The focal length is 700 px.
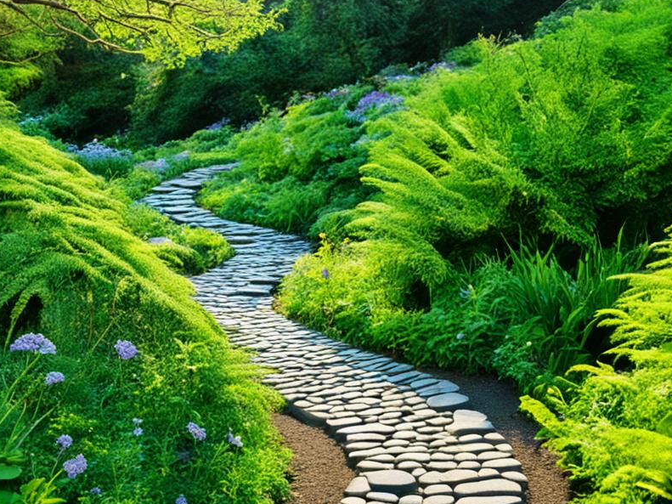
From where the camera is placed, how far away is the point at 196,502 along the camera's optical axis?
2917mm

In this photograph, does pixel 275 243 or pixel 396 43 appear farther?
pixel 396 43

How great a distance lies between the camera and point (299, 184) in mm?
10322

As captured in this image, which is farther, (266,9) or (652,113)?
(266,9)

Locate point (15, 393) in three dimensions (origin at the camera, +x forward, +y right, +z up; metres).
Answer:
(2.97, -1.37, -0.60)

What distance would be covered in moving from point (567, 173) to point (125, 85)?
18.3 m

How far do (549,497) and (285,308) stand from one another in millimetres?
3405

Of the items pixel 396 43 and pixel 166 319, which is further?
pixel 396 43

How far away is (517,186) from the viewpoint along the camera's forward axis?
5.25 metres

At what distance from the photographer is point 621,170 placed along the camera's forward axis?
17.6ft

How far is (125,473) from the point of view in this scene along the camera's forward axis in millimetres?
2734

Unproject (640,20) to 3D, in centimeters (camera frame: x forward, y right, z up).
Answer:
(685, 299, 227)

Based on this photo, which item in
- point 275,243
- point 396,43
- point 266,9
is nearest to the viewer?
point 275,243

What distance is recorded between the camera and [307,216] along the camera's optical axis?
933 centimetres

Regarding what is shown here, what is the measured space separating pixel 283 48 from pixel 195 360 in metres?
16.6

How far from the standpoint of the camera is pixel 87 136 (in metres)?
20.4

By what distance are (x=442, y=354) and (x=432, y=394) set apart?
1.52 ft

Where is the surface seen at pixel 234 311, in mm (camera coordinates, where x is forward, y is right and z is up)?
(6199, -909, -526)

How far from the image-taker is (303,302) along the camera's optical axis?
237 inches

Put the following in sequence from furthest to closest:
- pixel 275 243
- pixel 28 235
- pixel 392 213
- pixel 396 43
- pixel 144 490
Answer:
pixel 396 43, pixel 275 243, pixel 392 213, pixel 28 235, pixel 144 490

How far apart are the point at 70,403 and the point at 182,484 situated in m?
0.60

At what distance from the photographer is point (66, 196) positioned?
13.3 ft

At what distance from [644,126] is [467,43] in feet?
42.2
